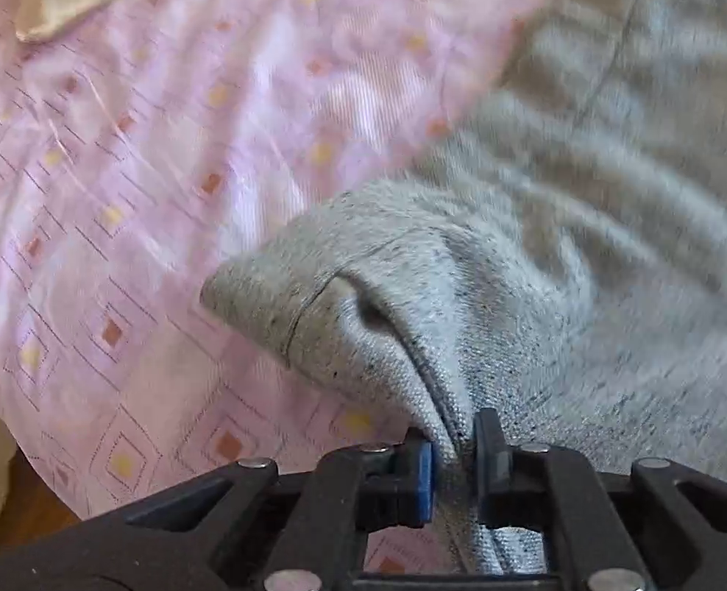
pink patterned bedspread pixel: (121, 146)
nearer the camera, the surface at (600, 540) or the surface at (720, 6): The surface at (600, 540)
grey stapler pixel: Not in frame
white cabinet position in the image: Not in frame
